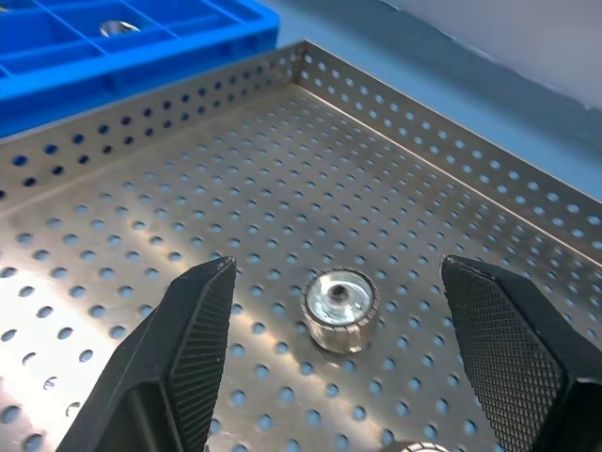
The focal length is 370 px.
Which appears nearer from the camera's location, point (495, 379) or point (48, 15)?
point (495, 379)

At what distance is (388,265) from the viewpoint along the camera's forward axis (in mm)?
244

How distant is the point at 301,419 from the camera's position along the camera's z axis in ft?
0.559

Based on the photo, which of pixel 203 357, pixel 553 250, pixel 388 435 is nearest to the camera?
pixel 203 357

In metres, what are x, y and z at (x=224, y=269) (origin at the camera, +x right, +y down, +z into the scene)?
(-0.018, 0.011, 0.093)

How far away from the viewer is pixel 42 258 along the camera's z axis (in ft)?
0.648

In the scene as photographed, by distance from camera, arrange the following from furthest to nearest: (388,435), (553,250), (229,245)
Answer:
(553,250), (229,245), (388,435)

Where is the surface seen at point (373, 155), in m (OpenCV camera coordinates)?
(0.067, -0.060, 0.319)

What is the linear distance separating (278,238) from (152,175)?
0.324 feet

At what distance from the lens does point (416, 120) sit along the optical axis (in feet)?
1.035

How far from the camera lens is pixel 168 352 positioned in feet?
0.205

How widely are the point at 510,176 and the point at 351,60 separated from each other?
23.0cm

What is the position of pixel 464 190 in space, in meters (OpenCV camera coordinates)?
(0.142, -0.030, 0.312)

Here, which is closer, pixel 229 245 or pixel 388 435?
pixel 388 435

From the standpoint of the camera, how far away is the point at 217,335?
0.276 feet

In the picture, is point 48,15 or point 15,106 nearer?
point 15,106

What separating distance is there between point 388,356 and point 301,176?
144 millimetres

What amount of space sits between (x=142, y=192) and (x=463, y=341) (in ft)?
0.701

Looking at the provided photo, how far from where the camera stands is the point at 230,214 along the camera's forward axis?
248mm

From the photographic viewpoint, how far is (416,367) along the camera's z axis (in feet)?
0.652

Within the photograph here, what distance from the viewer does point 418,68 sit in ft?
1.439

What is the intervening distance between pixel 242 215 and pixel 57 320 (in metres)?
0.117

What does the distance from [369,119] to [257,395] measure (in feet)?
0.850
